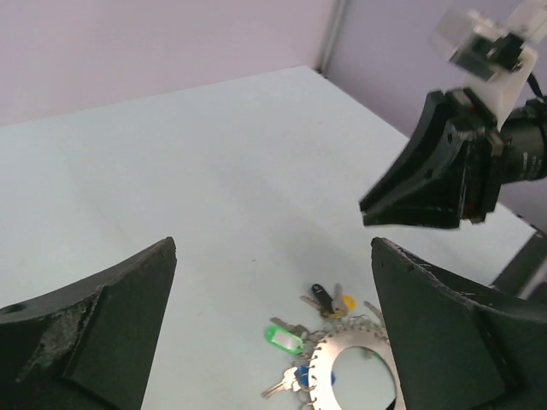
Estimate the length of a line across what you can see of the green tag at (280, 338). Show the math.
True size ≈ 5.0 cm
Edges: (266, 330), (301, 350)
Size in pixels = √((301 − 266)² + (350 − 330)²) = 40 px
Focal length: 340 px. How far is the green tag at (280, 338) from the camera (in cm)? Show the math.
Depth = focal length × true size ÷ size in pixels = 340 × 5.0 ÷ 40 = 42.5 cm
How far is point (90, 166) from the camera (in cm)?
53.8
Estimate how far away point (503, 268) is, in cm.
57.3
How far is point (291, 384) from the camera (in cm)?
38.0
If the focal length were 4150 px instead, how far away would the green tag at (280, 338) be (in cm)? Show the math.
Depth = focal length × true size ÷ size in pixels = 4150 × 5.0 ÷ 40 = 518.8 cm
